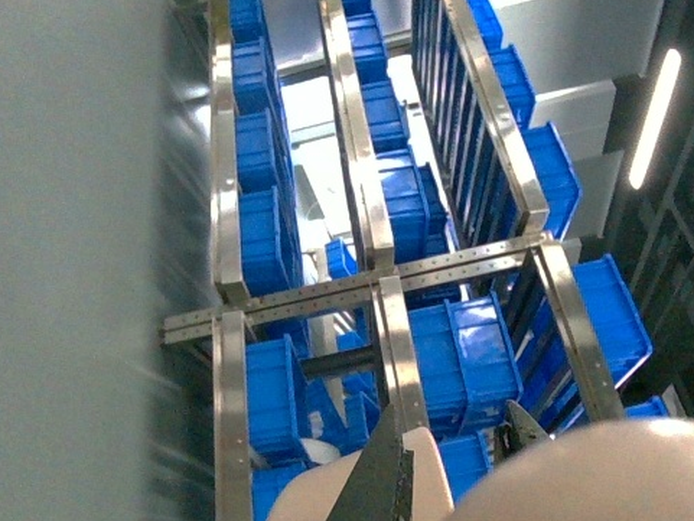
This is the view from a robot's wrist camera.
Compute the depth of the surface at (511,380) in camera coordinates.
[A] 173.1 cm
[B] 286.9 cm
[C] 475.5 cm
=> [A] 173.1 cm
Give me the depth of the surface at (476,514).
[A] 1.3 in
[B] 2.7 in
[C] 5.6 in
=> [B] 2.7 in
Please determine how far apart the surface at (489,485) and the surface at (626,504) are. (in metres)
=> 0.017 m
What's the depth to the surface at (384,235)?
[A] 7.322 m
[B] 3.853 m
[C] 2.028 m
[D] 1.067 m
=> [C] 2.028 m
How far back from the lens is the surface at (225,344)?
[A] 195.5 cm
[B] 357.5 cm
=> [A] 195.5 cm
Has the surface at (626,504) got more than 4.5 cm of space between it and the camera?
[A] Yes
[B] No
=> [A] Yes
